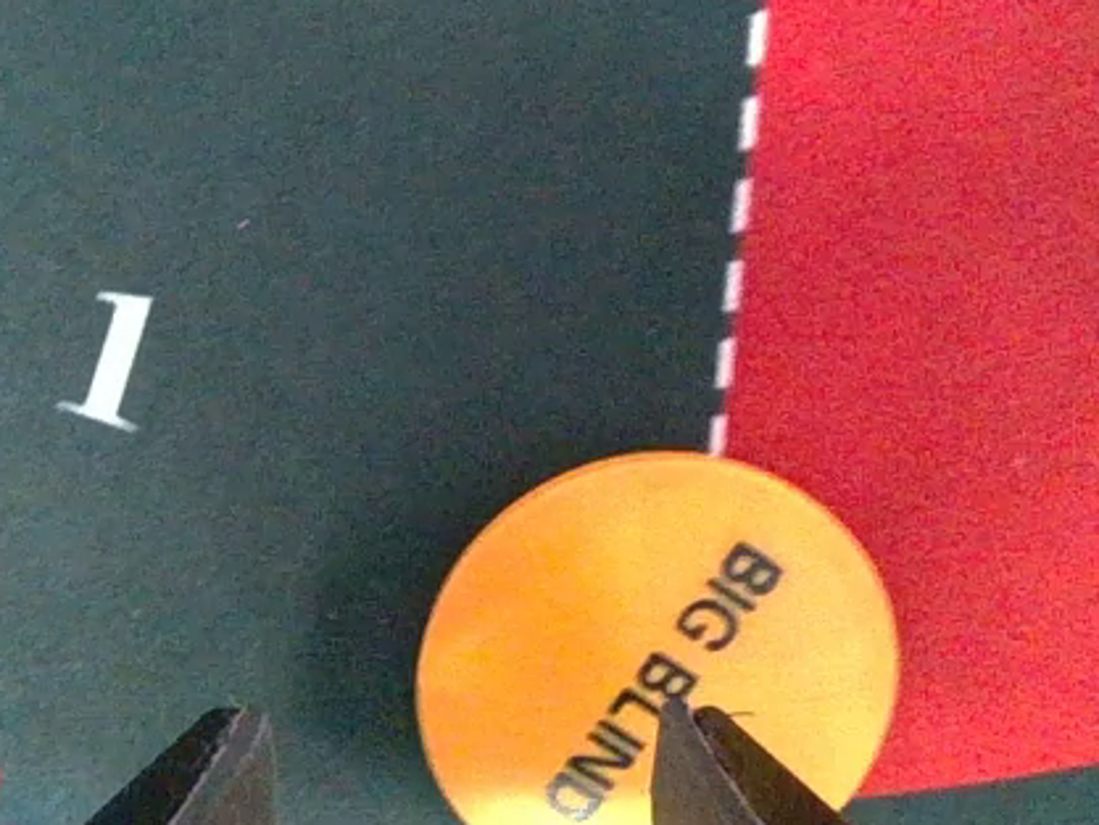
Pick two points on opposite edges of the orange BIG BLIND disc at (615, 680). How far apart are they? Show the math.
True size ≈ 4.8 cm
Edge pixels: (433, 766), (869, 561)
Size in the image = √((869 - 433)² + (766 - 561)²) = 482 px
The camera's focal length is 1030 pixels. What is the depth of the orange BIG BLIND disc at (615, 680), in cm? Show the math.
Distance = focal length · true size / size in the image = 1030 · 4.8 / 482 = 10.3 cm
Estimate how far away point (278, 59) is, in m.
0.094
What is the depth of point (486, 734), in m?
0.104
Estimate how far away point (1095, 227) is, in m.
0.099
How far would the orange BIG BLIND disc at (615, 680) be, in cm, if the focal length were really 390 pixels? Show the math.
Distance = focal length · true size / size in the image = 390 · 4.8 / 482 = 3.9 cm
